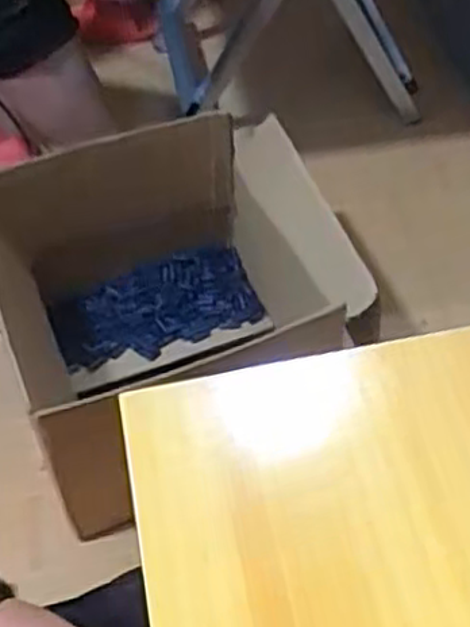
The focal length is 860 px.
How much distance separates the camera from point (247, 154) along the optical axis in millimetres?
956

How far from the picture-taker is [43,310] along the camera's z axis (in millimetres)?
964

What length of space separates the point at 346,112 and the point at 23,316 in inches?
22.97

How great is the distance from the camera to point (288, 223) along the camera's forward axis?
1014 millimetres

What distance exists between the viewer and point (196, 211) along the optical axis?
3.280ft

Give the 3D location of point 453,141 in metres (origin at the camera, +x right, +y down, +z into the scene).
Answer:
(0.325, -0.258, 1.238)

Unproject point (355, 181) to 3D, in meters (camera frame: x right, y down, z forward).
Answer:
(0.178, -0.195, 1.239)

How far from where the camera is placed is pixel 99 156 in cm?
91.1

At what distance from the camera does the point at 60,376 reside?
978 millimetres

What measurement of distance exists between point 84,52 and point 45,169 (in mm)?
465

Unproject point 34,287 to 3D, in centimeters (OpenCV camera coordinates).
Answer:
(-21.5, -3.2, 95.3)

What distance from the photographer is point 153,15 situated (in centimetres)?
131.7

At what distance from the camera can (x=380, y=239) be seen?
48.10 inches

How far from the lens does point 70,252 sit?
3.178ft

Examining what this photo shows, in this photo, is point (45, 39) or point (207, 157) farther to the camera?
point (45, 39)

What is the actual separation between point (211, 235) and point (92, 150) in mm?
186

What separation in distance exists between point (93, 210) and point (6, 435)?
0.867 ft

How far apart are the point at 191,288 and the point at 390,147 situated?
1.374ft

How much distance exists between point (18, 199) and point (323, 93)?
1.750 ft
